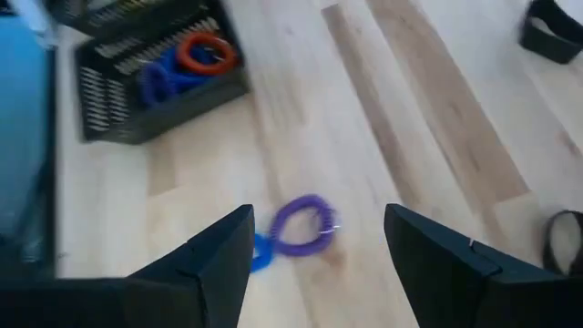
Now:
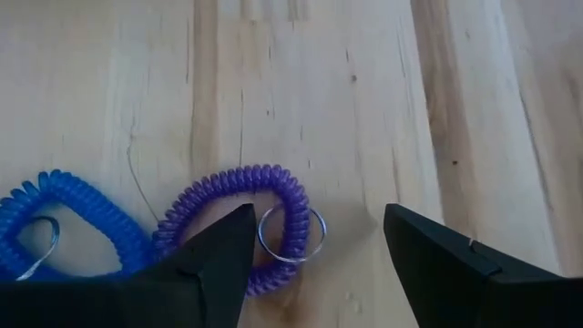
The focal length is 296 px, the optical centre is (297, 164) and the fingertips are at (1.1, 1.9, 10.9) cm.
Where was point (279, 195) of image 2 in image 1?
[316, 206]
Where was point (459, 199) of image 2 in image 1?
[405, 185]
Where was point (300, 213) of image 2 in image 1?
[327, 212]
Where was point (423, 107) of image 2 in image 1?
[375, 145]
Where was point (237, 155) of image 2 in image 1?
[292, 193]
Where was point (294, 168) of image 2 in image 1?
[321, 192]
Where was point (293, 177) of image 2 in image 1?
[321, 196]
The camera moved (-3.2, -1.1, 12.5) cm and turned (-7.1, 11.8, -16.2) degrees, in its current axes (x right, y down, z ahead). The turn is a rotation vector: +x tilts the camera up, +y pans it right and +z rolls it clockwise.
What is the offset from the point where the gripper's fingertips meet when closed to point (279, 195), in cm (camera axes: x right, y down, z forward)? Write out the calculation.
Same point in image 1: (316, 206)
Lens distortion: small
With the camera's turn undone = (316, 206) rotated by (7.1, -11.8, 16.2) degrees = (248, 165)
Parallax in x = 248 - 279 = -31 px
Pixels from centre = 248 - 297 = -49 px
Depth = (focal length · move right - pixels from centre · move ahead) / parallax = (296 · (-3.2) - (-49) · 12.5) / (-31) = (-947.2 - (-612.5)) / (-31) = -334.7 / (-31) = 10.8 cm
Right of the camera = (x - centre x) · depth / focal length = (279 - 297) · 10.8 / 296 = -0.7 cm
Down from the camera = (y - centre y) · depth / focal length = (195 - 164) · 10.8 / 296 = 1.1 cm
Offset = (right, down, depth) - fingertips = (-0.7, 1.1, 10.8) - (1.1, 1.9, 10.9) = (-1.8, -0.8, -0.1) cm
Between the fingers? yes
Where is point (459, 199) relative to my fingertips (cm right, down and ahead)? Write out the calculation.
Same point in image 1: (405, 185)
Lens distortion: small
With the camera's turn undone = (405, 185) rotated by (7.1, -11.8, 16.2) degrees = (336, 168)
Parallax in x = 336 - 459 = -123 px
Pixels from centre = 336 - 297 = 39 px
Depth = (focal length · move right - pixels from centre · move ahead) / parallax = (296 · (-3.2) - 39 · 12.5) / (-123) = (-947.2 - 487.5) / (-123) = -1434.7 / (-123) = 11.7 cm
Right of the camera = (x - centre x) · depth / focal length = (459 - 297) · 11.7 / 296 = 6.4 cm
Down from the camera = (y - centre y) · depth / focal length = (199 - 164) · 11.7 / 296 = 1.4 cm
Offset = (right, down, depth) - fingertips = (6.4, 1.4, 11.7) - (1.1, 1.9, 10.9) = (5.3, -0.5, 0.8) cm
Between the fingers? no
